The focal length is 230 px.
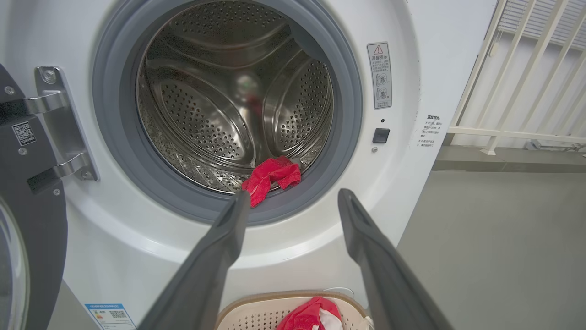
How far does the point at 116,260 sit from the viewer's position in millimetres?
334

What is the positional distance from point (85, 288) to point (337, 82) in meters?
0.517

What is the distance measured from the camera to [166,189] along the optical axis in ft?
1.032

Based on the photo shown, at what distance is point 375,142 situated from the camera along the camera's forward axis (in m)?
0.329

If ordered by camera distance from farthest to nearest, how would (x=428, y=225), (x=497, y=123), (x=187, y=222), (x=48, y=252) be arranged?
1. (x=497, y=123)
2. (x=428, y=225)
3. (x=187, y=222)
4. (x=48, y=252)

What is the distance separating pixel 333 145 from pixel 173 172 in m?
0.263

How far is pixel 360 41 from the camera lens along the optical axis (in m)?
0.260

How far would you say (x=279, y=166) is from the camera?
424mm

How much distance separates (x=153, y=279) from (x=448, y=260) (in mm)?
802

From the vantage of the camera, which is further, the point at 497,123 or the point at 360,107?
the point at 497,123

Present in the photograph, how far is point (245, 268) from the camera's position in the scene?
0.384m

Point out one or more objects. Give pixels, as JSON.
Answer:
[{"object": "grey ring", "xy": [272, 213]}]

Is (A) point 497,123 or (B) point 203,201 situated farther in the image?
(A) point 497,123

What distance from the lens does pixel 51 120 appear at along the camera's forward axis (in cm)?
23.0

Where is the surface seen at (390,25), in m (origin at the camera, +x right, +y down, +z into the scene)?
(0.113, -0.155, 0.253)

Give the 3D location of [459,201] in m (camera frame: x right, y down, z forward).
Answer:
(0.748, 0.187, 0.987)

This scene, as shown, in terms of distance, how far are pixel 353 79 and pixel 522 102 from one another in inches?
66.96

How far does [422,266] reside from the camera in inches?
26.16
